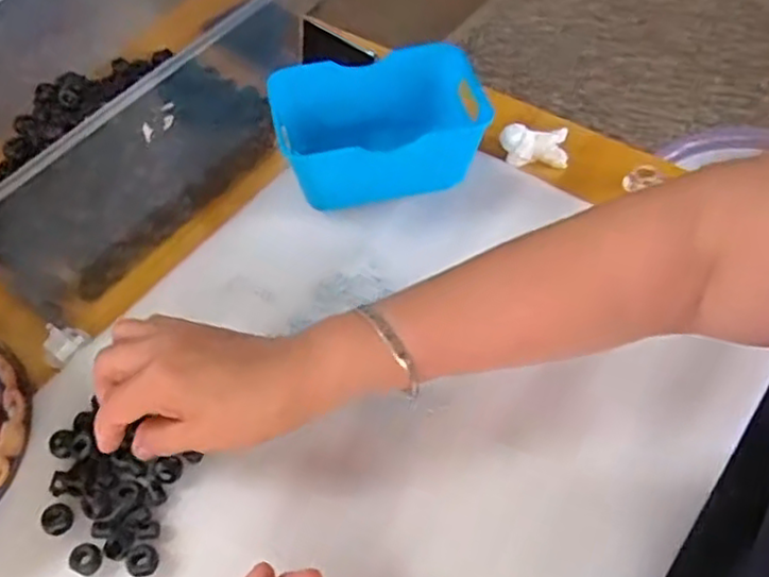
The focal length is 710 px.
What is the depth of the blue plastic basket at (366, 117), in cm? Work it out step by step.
Endpoints: (277, 145), (491, 106)
Actual size ~ 16.3 cm
Apparent size = sqrt((491 - 277)**2 + (145 - 106)**2) = 218 px
Depth = focal length * actual size / apparent size = 710 * 16.3 / 218 = 53.1 cm
